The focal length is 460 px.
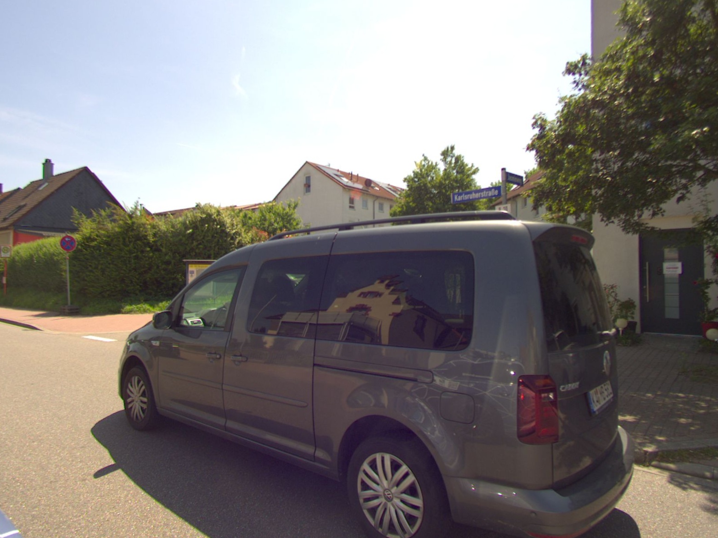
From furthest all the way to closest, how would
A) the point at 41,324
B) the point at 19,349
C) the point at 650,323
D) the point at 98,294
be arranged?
the point at 98,294 > the point at 41,324 > the point at 19,349 > the point at 650,323

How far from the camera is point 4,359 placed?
7932mm

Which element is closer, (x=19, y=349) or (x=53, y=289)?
(x=19, y=349)

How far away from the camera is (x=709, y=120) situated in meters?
4.80

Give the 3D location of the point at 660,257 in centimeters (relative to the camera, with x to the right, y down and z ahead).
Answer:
(120, -5, 190)

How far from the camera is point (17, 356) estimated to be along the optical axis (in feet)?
27.0

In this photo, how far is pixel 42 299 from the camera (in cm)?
1926

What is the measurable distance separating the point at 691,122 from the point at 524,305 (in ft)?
12.8

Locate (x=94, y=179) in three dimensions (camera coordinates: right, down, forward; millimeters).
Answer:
(-20198, -6643, 33863)

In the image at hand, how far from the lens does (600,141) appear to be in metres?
7.08

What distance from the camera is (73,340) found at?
35.4ft

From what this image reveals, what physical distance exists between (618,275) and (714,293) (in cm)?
32

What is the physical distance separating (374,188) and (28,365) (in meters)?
52.2

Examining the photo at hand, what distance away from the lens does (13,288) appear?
23781 millimetres

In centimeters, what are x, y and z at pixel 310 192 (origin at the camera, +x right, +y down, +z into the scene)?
(-560, -836, 5136)

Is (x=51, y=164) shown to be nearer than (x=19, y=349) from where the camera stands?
No

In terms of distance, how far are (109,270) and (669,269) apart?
61.6 feet

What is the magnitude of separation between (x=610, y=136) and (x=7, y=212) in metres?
41.0

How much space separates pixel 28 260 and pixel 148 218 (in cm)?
884

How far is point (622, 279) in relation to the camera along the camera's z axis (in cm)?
203

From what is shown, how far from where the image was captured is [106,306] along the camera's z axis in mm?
16497

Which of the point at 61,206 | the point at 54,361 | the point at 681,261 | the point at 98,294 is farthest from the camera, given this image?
the point at 61,206

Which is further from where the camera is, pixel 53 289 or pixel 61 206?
pixel 61 206
